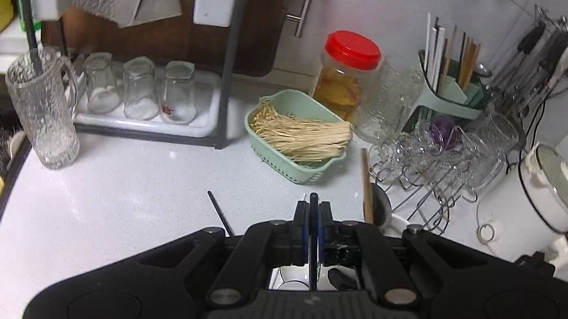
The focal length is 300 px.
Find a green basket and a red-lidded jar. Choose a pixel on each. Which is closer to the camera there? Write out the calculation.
Green basket: at (293, 102), depth: about 48.6 cm
Red-lidded jar: at (350, 58), depth: about 43.1 cm
Compare the depths: 43.1 < 48.6
Answer: red-lidded jar
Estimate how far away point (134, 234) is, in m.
0.302
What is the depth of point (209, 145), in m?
0.431
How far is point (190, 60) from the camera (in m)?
0.411
